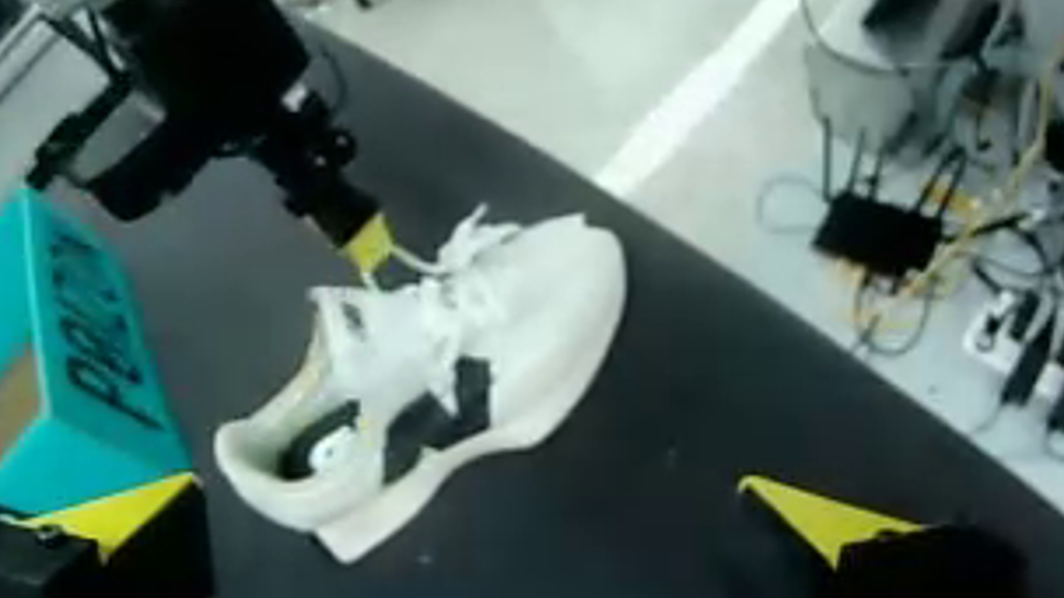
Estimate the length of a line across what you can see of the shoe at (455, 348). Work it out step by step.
Actual size ≈ 27.5 cm
Edges: (237, 488), (617, 245)
Apparent size = √((617 − 237)² + (488 − 245)²) = 451 px
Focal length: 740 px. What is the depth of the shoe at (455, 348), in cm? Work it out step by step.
Depth = focal length × actual size ÷ apparent size = 740 × 27.5 ÷ 451 = 45.1 cm
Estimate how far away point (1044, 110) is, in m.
0.835
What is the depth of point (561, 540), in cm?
40.7
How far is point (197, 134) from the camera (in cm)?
29.2
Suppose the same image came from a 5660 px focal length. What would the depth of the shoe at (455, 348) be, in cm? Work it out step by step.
Depth = focal length × actual size ÷ apparent size = 5660 × 27.5 ÷ 451 = 345.1 cm
